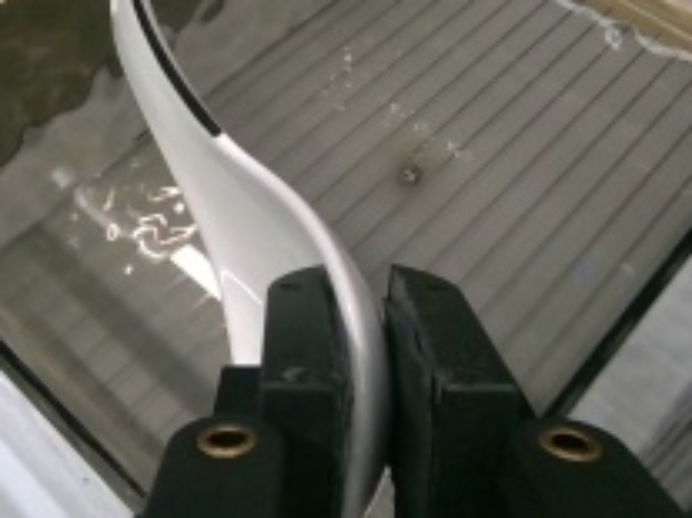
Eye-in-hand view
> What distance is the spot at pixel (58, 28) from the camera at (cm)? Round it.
In camera coordinates, the spot at pixel (58, 28) has a depth of 21 centimetres.
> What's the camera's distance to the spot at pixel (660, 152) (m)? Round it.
Seen from the camera, the spot at pixel (660, 152) lies at a depth of 0.25 metres.
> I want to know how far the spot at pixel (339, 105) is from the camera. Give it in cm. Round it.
The distance from the camera to the spot at pixel (339, 105) is 25 centimetres.
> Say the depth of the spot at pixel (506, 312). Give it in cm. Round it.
The spot at pixel (506, 312) appears at a camera distance of 21 centimetres.
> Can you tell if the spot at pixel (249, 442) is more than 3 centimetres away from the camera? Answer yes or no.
Yes.
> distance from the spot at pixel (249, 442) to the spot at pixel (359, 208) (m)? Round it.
The actual distance between the spot at pixel (249, 442) and the spot at pixel (359, 208) is close to 0.17 metres.
